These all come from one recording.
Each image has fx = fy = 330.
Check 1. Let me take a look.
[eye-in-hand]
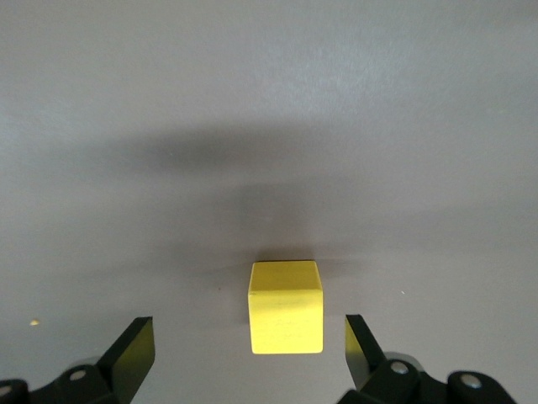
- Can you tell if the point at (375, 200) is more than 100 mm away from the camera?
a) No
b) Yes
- b
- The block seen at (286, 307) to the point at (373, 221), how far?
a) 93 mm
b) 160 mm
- a
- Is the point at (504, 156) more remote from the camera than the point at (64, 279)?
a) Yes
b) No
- b
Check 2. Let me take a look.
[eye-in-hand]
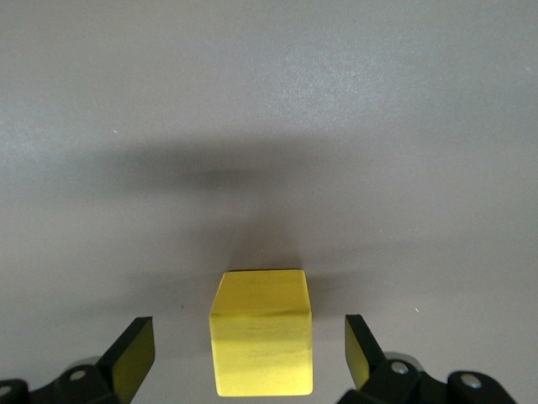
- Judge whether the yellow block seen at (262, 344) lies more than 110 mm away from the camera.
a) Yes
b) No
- a
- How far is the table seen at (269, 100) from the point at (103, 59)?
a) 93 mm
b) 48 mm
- a
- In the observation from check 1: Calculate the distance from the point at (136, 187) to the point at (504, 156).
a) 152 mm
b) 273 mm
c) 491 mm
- b
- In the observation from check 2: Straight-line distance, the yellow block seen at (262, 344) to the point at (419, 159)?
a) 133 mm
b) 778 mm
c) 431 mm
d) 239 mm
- a
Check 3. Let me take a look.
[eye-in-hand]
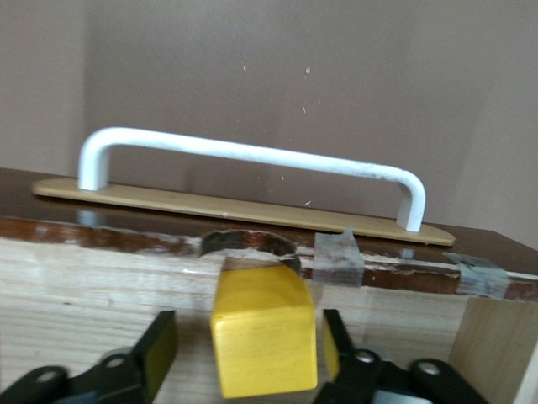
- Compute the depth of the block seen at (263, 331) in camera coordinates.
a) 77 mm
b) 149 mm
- b
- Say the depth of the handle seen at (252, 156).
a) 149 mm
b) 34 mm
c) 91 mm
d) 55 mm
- a
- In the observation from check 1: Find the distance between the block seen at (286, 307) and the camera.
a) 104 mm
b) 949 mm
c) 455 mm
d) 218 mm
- d
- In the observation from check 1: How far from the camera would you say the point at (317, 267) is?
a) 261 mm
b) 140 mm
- a
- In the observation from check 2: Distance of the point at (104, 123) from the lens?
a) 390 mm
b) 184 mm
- b
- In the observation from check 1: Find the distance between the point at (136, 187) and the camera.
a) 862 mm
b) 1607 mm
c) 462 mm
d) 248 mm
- d
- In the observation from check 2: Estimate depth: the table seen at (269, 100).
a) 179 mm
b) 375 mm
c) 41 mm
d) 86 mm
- a
